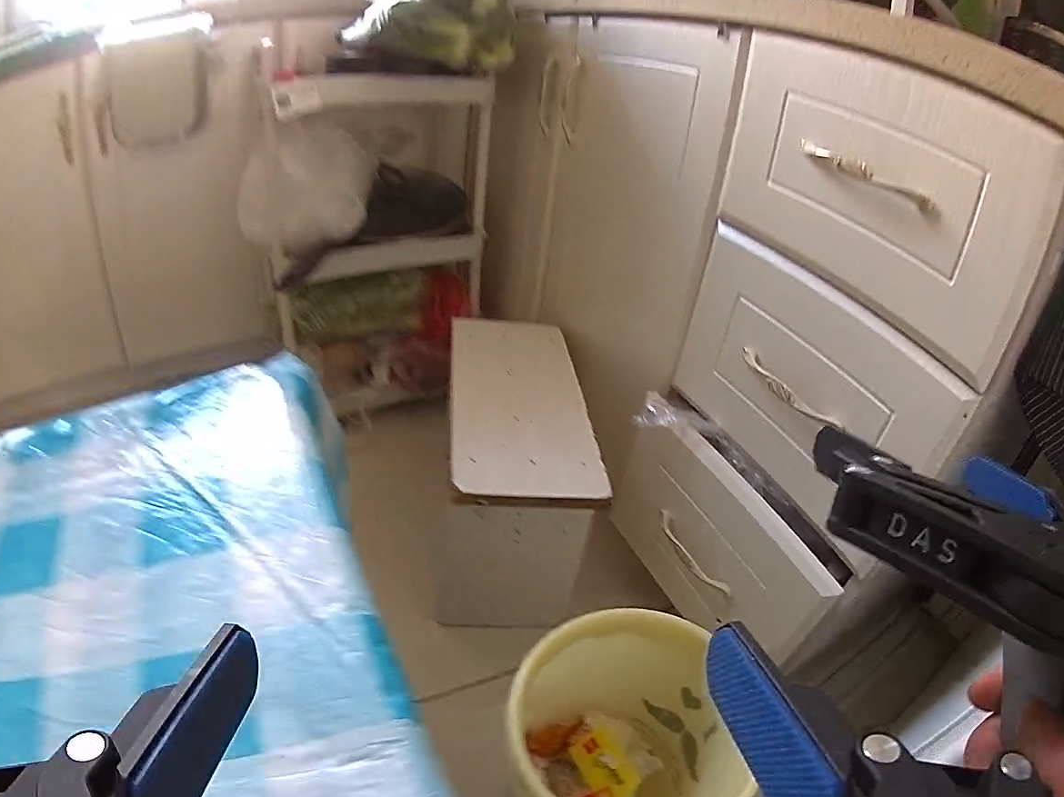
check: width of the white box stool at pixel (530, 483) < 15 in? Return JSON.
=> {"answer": true}
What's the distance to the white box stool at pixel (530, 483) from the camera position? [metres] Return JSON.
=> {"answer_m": 0.58}
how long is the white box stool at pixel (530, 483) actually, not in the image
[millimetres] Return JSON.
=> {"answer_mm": 438}
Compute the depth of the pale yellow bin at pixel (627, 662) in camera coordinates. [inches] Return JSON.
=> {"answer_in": 20}
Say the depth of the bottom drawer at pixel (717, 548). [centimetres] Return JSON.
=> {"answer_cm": 59}
